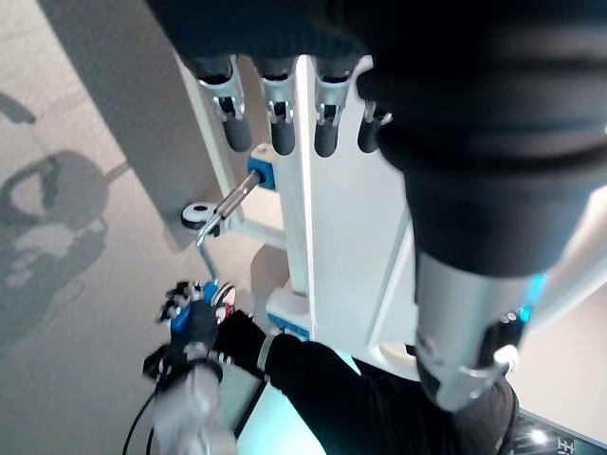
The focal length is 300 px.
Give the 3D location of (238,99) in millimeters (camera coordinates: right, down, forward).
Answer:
(-31, -60, 127)

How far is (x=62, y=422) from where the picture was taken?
58.5 cm

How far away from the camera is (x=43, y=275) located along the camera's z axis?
0.45 m

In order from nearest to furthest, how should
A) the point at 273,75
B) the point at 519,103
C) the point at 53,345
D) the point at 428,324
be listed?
the point at 519,103 → the point at 428,324 → the point at 273,75 → the point at 53,345

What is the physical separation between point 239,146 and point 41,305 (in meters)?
0.50

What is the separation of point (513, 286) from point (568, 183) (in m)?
0.03

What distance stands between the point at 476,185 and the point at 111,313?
683 mm

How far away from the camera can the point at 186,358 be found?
40.3 centimetres

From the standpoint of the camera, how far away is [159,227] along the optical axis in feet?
1.91

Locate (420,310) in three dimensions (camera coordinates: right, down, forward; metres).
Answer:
(0.035, 0.022, 0.093)

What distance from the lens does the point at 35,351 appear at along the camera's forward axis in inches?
19.10

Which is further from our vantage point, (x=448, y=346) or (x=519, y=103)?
(x=448, y=346)

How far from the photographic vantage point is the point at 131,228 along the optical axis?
21.04 inches

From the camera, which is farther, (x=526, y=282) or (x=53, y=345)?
(x=53, y=345)

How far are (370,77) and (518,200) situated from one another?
0.117 ft

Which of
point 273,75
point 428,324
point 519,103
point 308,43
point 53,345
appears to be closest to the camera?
point 519,103

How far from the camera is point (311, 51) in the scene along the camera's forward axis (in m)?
0.07

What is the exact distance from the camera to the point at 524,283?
0.07 m

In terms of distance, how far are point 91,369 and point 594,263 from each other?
2.567 feet

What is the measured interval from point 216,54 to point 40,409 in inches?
29.56

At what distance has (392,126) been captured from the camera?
0.06 m

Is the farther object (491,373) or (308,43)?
(491,373)

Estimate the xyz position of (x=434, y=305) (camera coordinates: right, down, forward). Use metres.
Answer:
(0.035, 0.018, 0.084)
